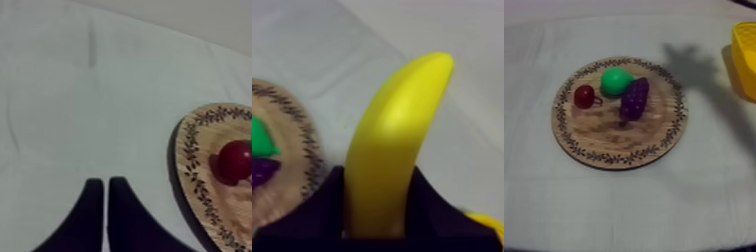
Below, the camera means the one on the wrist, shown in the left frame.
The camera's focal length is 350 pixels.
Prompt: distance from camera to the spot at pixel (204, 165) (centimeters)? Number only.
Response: 39.6

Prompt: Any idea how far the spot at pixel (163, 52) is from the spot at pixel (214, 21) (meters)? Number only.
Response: 0.160

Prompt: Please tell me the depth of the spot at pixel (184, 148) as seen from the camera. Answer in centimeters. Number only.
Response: 40.6

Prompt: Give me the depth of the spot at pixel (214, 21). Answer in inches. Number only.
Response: 26.2

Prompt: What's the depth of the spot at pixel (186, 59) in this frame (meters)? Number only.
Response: 0.599

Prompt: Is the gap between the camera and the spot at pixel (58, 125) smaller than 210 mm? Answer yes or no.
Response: no

